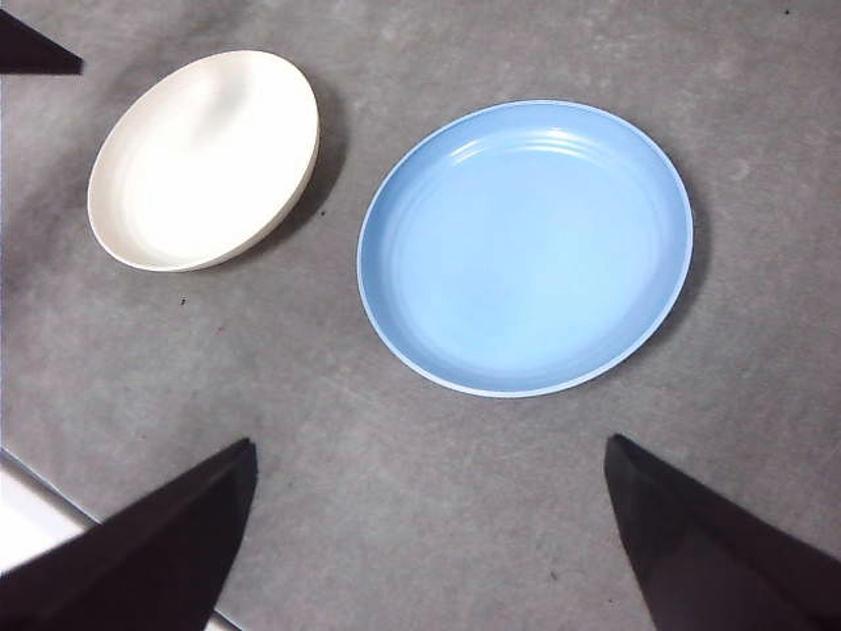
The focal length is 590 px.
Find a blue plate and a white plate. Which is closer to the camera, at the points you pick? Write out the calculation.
Blue plate: at (523, 255), depth ≈ 37.3 cm
White plate: at (205, 163), depth ≈ 48.3 cm
Comparison: 37.3 < 48.3
Answer: blue plate
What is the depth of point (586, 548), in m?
0.305
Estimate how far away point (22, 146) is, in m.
0.567
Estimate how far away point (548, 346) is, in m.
0.347
